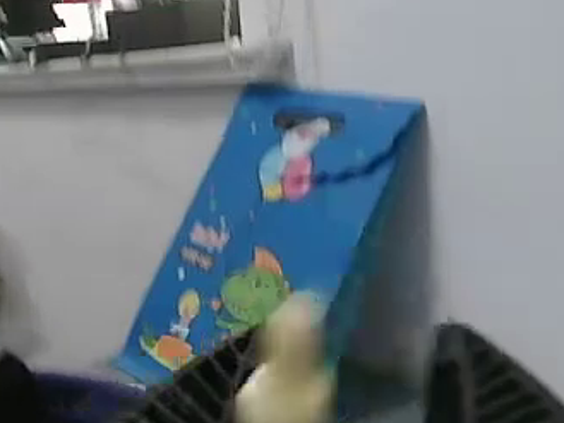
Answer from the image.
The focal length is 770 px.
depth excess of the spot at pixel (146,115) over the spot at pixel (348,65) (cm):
20.8
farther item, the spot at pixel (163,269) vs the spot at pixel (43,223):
spot at pixel (43,223)
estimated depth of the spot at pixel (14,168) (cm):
102.1
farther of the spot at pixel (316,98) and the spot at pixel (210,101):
spot at pixel (210,101)
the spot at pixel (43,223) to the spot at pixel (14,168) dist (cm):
8.8
